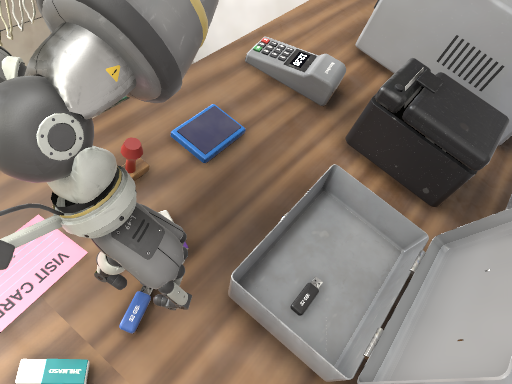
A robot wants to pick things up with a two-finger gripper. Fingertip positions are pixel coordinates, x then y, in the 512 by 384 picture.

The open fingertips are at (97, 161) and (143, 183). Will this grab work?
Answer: No

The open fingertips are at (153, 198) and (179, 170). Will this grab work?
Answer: No

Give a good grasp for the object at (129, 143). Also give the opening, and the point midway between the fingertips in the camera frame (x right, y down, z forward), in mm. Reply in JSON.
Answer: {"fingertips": [[111, 158], [150, 162]], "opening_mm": 48, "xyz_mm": [-159, -40, 545]}

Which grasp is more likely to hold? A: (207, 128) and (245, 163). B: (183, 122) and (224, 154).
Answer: B

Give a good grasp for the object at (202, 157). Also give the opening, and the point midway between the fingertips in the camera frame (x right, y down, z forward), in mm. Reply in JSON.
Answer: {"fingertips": [[187, 116], [231, 151]], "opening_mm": 90, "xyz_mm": [-71, -88, 651]}

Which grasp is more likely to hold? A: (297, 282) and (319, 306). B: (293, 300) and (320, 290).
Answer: A

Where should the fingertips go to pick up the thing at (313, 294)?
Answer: [[294, 284], [320, 306]]

